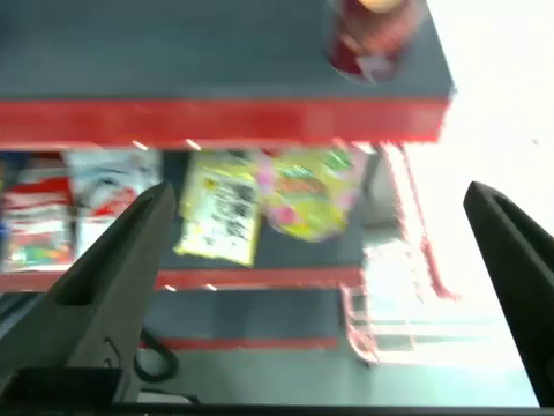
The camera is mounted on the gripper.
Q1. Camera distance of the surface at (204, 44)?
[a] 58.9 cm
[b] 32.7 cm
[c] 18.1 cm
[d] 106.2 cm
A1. [b]

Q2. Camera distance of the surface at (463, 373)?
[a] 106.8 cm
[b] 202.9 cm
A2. [a]

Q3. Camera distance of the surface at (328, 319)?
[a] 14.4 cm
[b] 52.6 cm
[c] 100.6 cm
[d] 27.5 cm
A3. [c]

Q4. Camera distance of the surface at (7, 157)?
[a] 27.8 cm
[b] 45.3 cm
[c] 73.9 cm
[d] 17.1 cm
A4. [c]

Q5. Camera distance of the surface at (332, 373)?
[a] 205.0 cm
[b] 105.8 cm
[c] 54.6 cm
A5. [b]

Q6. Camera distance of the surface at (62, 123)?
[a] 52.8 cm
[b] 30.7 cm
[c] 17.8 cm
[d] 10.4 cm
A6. [b]

